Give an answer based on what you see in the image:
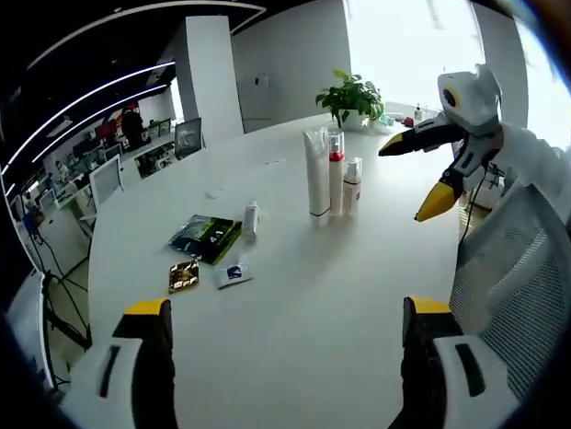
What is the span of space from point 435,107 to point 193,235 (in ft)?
8.529

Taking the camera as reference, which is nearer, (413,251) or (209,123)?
(413,251)

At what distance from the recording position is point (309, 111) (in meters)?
2.606

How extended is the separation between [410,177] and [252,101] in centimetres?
337.3

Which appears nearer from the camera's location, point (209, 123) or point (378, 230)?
point (378, 230)

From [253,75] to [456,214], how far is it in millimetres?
3577

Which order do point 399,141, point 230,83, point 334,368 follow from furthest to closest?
point 230,83, point 399,141, point 334,368

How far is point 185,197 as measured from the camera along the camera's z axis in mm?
541

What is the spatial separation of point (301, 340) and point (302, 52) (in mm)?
3127

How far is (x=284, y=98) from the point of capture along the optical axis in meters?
2.700

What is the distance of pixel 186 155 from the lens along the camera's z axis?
1.907m

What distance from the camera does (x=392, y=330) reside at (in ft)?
0.613

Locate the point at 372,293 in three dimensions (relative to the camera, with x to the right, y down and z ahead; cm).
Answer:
(12.2, 11.1, 23.7)

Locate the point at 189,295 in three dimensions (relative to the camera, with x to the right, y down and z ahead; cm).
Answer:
(-15.4, 13.0, 26.5)

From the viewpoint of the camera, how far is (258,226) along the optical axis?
38.8 centimetres

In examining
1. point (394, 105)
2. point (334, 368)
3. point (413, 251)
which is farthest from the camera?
point (394, 105)

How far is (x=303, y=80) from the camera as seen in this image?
235.4 centimetres

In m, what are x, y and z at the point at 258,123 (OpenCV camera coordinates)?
(-0.496, -1.660, 3.278)

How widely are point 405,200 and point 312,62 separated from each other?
2712 mm

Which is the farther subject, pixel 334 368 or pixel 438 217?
pixel 438 217

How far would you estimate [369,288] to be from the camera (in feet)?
0.802

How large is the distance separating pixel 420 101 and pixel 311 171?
239.7 cm

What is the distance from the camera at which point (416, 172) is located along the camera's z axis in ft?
1.690
